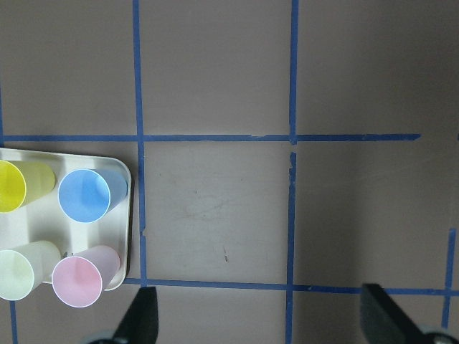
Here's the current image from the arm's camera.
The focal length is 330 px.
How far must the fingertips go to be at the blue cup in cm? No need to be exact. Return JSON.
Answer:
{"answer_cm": 43}
